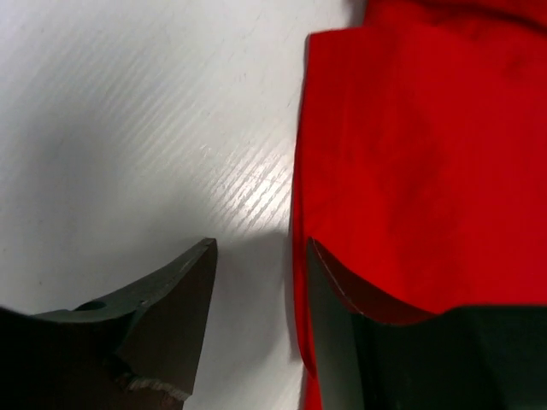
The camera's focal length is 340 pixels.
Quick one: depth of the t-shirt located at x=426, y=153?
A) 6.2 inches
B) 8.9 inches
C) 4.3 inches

A

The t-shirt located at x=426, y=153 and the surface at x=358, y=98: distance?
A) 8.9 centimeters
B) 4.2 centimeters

B

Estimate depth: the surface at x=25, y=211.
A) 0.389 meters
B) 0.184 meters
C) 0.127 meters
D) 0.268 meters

C

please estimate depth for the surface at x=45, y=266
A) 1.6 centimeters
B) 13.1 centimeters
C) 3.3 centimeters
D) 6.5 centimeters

B

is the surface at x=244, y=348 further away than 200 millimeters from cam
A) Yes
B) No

B

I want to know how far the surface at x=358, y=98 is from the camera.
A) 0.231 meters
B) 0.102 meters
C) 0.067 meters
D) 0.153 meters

D

